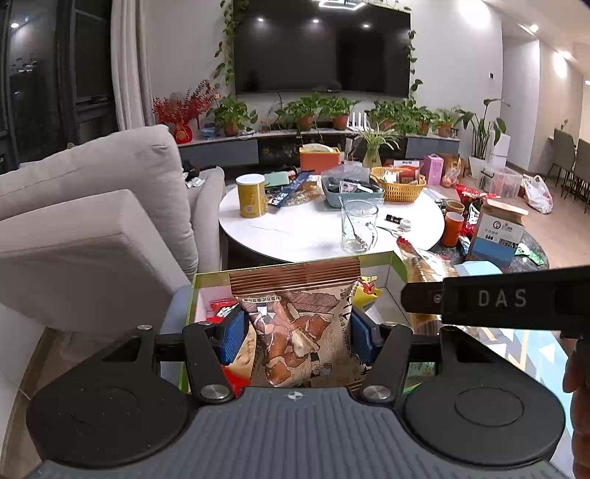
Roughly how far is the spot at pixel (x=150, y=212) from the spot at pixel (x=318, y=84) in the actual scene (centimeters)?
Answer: 216.4 centimeters
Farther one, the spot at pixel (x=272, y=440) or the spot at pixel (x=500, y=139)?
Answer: the spot at pixel (x=500, y=139)
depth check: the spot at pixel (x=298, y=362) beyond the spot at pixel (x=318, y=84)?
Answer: no
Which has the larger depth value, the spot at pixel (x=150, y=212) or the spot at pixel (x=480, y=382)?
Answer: the spot at pixel (x=150, y=212)
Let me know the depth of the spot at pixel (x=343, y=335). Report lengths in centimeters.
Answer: 13.2 centimeters
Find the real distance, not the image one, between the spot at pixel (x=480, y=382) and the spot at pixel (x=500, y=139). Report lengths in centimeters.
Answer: 339.2 centimeters
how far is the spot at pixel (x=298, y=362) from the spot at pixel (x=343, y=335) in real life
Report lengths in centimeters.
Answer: 2.6 centimeters
